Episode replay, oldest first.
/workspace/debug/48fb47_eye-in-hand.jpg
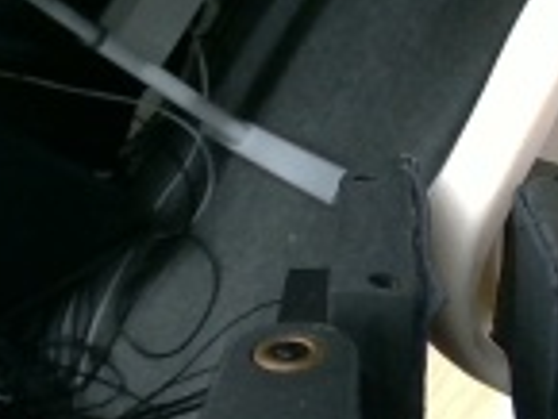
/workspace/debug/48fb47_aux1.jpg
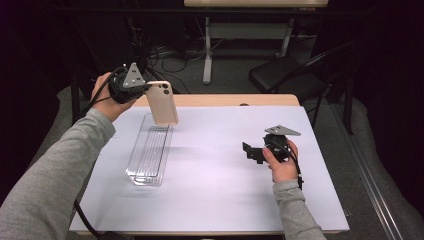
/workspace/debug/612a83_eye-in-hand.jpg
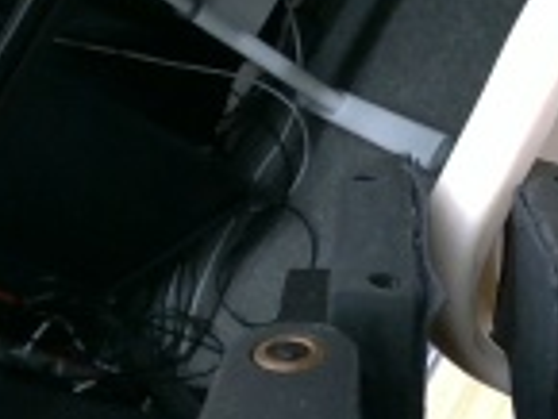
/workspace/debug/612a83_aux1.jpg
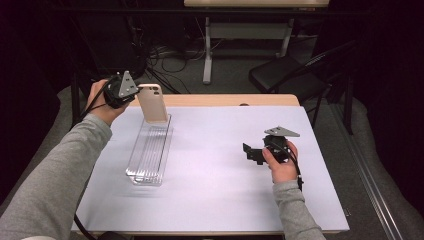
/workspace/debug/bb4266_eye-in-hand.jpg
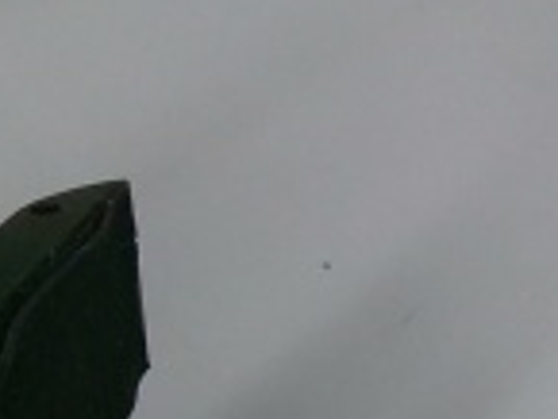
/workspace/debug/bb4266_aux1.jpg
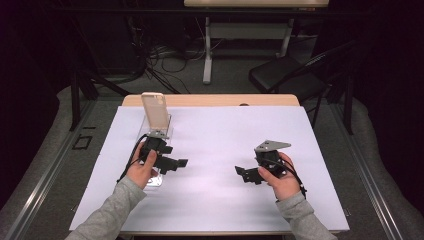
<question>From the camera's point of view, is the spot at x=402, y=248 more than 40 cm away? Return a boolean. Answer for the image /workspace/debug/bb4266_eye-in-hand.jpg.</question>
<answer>false</answer>
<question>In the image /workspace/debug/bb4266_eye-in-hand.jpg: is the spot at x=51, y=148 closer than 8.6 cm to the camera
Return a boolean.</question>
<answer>false</answer>
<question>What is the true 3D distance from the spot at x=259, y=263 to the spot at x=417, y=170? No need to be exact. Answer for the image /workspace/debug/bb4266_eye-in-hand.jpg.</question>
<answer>~5 cm</answer>
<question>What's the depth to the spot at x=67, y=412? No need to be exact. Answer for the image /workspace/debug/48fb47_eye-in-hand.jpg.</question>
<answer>It's about 161 cm away.</answer>
